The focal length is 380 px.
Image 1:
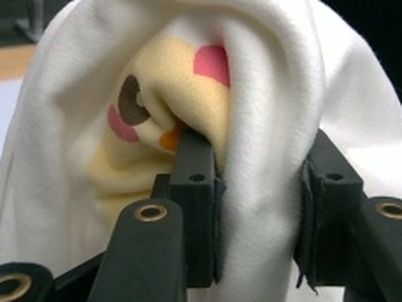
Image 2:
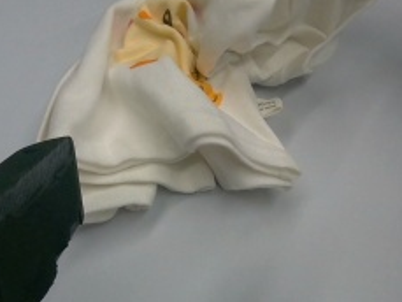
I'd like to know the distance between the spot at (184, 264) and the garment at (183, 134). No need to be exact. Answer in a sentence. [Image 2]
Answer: The distance is about 66mm.
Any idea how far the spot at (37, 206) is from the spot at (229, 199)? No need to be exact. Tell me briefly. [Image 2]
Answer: 146mm or so.
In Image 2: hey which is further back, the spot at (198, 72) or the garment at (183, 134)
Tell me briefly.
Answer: Farther: the spot at (198, 72)
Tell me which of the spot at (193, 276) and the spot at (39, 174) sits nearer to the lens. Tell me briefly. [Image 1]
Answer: Closer: the spot at (193, 276)
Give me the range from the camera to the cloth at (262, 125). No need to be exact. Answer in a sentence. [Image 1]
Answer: It's roughly 89mm from the lens.
